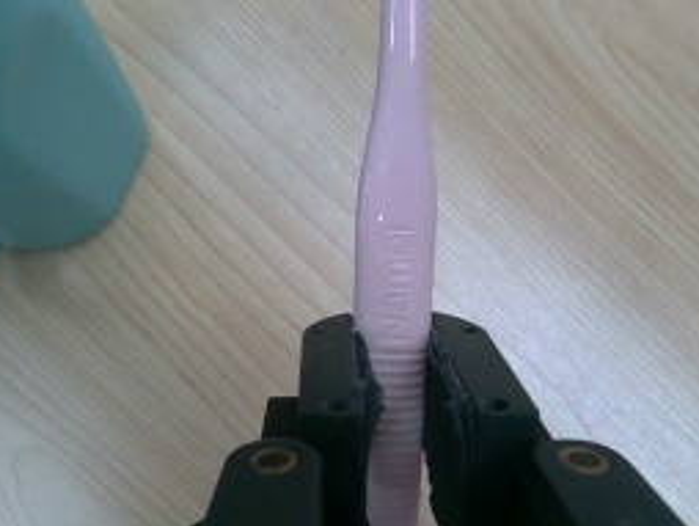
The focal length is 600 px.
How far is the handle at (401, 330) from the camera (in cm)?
10.0
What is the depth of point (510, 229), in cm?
19.2
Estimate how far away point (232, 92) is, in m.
0.207
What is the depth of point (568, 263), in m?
0.189
